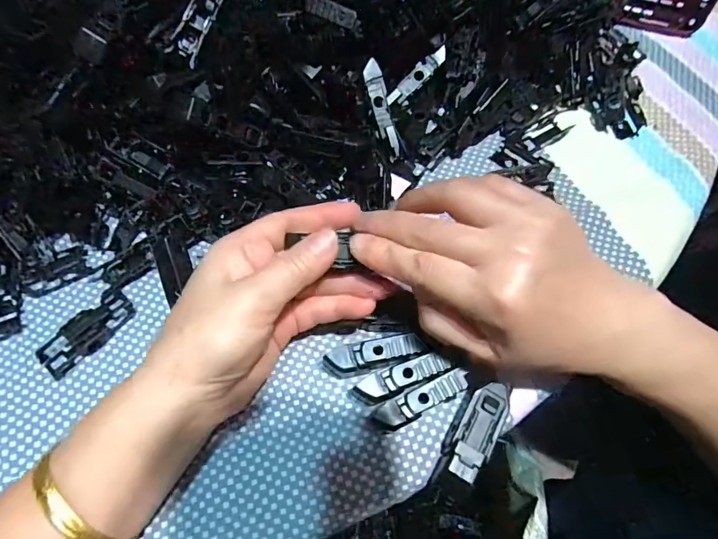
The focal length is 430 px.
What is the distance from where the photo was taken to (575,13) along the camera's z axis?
1.124 ft

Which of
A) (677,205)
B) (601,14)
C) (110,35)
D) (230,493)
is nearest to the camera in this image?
(230,493)

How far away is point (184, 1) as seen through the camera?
281 mm

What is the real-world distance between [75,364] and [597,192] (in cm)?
37.4

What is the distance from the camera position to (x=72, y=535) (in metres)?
0.171

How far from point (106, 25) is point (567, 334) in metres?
0.316

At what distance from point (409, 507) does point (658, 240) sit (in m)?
0.527

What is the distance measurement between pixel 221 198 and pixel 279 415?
13.8 cm

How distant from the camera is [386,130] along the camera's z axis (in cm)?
29.5

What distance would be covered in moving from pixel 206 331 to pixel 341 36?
0.706 ft

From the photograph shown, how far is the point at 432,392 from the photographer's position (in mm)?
224

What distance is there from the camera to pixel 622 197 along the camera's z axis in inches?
12.66

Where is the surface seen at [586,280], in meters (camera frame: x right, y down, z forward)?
(0.102, 0.005, 0.193)

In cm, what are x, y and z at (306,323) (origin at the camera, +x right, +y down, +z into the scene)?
(-2.9, 2.9, 23.7)

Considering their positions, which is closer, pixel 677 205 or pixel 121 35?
pixel 121 35

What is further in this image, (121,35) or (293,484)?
(121,35)

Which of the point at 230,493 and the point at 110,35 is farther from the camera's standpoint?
the point at 110,35

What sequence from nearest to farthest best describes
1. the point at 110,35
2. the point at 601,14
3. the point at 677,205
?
the point at 110,35 < the point at 677,205 < the point at 601,14

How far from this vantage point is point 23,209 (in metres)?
0.265

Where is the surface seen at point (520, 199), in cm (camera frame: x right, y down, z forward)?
(7.4, -3.2, 19.8)

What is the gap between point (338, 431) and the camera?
23.5cm

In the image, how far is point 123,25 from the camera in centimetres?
27.2

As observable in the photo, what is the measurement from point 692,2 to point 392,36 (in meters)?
0.281
